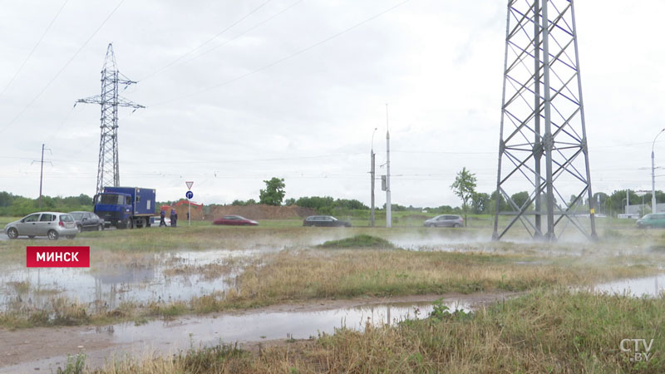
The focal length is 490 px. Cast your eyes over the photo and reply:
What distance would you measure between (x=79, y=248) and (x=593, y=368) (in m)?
20.6

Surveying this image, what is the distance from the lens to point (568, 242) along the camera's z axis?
26.2 meters

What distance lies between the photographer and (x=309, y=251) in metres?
21.9

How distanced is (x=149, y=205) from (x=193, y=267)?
98.6 ft

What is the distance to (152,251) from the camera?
21.3m

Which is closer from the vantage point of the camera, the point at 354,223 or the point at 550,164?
the point at 550,164

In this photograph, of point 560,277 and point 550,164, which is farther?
point 550,164

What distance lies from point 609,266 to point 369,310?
1026cm

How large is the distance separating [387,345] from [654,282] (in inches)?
396

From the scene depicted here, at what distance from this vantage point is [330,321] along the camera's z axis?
8695 millimetres

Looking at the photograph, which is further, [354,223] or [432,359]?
[354,223]

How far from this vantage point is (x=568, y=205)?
27.0 m

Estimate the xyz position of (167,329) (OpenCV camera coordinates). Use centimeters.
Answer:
(-266, 230, 791)

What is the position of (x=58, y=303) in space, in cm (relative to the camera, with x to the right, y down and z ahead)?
(-531, 226, 952)

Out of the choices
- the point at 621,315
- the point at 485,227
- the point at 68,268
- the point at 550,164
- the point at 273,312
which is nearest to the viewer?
the point at 621,315

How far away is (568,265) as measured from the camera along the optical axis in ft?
51.8

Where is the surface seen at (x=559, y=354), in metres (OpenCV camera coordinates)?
(2.84, 2.09, 6.14)

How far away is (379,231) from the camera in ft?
129

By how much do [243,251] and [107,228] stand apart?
2189cm

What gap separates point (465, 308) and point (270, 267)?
722 centimetres

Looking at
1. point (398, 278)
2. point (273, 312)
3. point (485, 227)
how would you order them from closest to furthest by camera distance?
point (273, 312)
point (398, 278)
point (485, 227)

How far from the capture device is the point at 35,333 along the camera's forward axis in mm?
7652

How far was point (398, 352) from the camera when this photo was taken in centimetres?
602
